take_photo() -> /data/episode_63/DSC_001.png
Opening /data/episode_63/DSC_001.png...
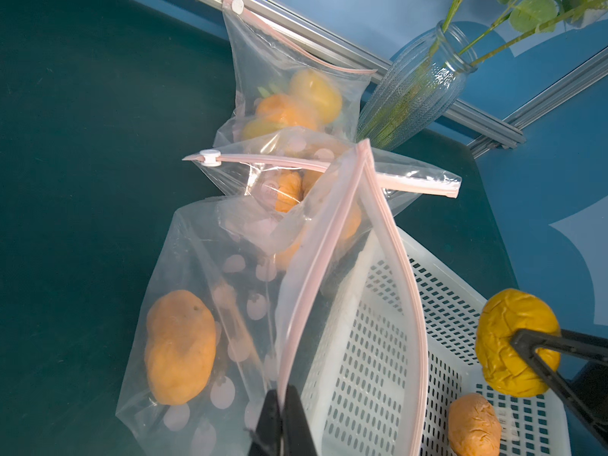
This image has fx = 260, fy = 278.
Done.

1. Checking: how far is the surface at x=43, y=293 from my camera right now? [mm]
202
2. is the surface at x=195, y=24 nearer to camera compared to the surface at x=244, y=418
No.
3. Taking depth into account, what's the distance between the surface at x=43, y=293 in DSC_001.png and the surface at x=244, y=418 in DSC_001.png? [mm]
210
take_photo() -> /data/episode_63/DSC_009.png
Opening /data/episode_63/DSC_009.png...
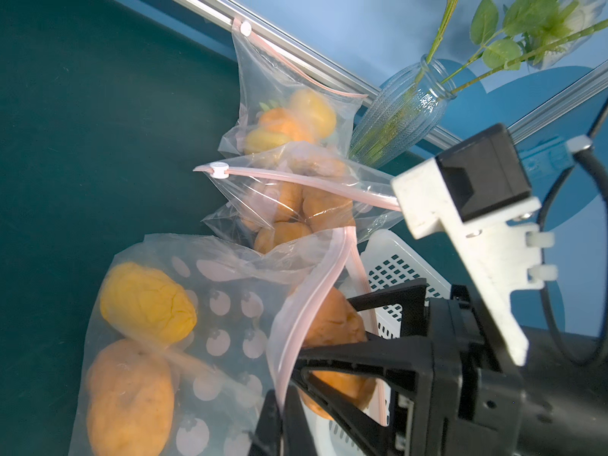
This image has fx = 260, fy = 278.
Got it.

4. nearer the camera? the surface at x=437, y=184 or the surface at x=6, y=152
surface at x=437, y=184
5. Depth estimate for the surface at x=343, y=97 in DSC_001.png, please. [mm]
388
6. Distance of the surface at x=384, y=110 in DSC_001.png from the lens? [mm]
405
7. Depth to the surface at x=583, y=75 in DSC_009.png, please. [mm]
598
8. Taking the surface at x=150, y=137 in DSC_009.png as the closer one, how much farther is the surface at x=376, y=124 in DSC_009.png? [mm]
133
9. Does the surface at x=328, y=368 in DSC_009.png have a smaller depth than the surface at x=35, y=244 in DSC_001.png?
Yes.
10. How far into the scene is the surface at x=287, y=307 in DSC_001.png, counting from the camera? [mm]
103
